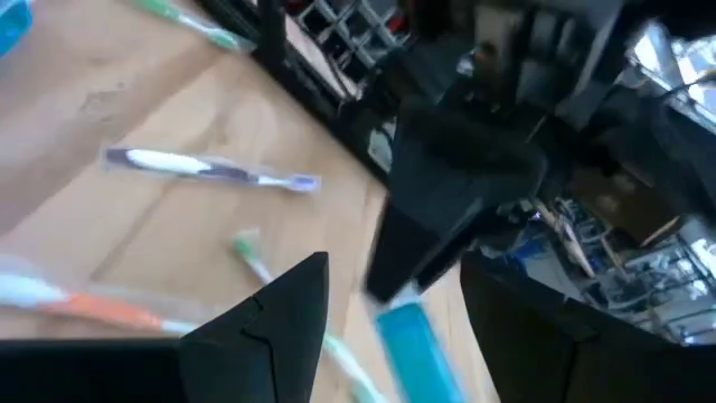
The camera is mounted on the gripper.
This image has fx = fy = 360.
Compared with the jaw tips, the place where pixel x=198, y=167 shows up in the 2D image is higher.
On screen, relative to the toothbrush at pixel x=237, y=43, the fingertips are lower.
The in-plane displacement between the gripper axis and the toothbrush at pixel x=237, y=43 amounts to 15 cm left and 8 cm up.
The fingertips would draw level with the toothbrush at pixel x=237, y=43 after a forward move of 34 cm.
